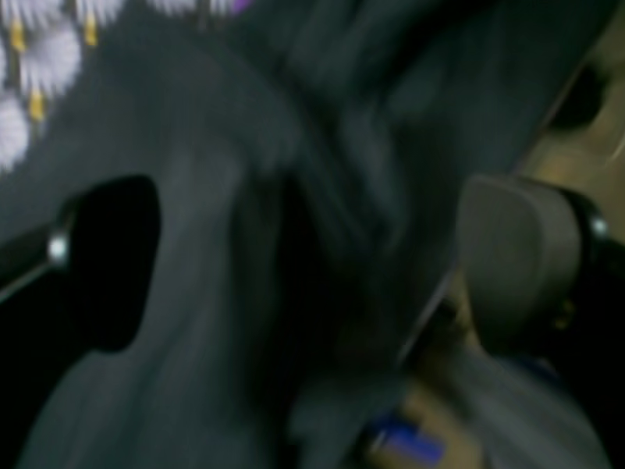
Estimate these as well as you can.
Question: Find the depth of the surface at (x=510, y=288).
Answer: The distance from the camera to the surface at (x=510, y=288) comes out to 76 millimetres.

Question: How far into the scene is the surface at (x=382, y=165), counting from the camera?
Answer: In this image, the depth of the surface at (x=382, y=165) is roughly 179 millimetres.

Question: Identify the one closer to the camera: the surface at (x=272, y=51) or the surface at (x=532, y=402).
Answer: Between the surface at (x=272, y=51) and the surface at (x=532, y=402), the lens is nearest to the surface at (x=272, y=51).

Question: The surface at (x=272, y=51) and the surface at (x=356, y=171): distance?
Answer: A straight line from the surface at (x=272, y=51) to the surface at (x=356, y=171) would be 58 millimetres long.

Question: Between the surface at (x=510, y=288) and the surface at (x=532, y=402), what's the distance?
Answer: The straight-line distance between the surface at (x=510, y=288) and the surface at (x=532, y=402) is 246 millimetres.

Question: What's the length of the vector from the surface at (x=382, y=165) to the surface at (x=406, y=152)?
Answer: The distance of the surface at (x=382, y=165) from the surface at (x=406, y=152) is about 15 millimetres.

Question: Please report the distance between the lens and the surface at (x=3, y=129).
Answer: The z-distance from the camera to the surface at (x=3, y=129) is 169 millimetres.

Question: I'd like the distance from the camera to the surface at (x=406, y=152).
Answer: From where the picture was taken, the surface at (x=406, y=152) is about 187 millimetres away.

